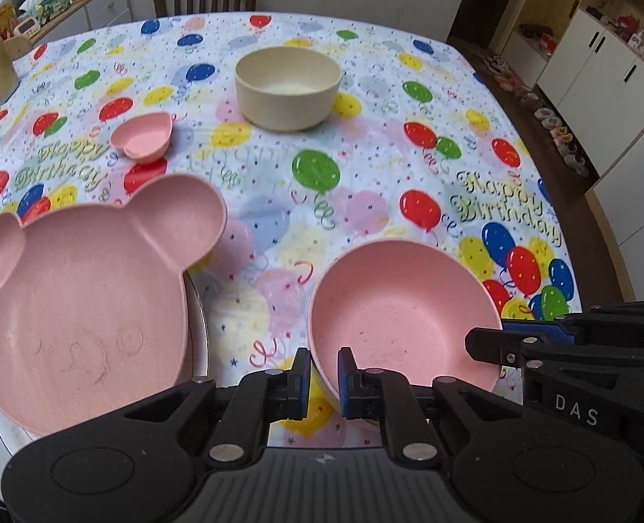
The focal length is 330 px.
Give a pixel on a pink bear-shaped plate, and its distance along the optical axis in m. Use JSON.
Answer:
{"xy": [80, 301], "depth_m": 0.190}

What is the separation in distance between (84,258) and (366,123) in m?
0.308

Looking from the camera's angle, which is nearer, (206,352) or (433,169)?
(206,352)

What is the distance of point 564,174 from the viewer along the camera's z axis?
63.48 inches

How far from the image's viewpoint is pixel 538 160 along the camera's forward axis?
1620 millimetres

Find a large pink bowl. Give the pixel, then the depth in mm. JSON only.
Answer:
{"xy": [404, 317], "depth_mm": 202}

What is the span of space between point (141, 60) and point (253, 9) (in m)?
0.711

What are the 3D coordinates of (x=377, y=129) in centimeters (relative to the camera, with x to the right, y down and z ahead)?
(6.1, -14.7, 34.2)

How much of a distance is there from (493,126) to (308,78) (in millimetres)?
262

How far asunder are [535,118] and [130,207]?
8.527 feet

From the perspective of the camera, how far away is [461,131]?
14.60 inches

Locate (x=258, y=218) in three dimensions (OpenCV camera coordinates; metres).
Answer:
(-0.052, -0.036, 0.270)

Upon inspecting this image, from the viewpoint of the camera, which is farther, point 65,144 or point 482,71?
point 482,71

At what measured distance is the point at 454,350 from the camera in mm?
191

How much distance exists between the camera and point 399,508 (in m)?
0.043

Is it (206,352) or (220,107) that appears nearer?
(206,352)

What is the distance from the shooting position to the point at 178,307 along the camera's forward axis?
174 millimetres

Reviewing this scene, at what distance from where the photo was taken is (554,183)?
154.5 centimetres

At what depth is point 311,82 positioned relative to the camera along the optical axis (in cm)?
34.8

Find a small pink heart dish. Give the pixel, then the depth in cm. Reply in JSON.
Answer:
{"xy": [142, 137], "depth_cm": 29.6}

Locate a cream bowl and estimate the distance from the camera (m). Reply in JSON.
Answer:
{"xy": [287, 86], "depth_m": 0.357}
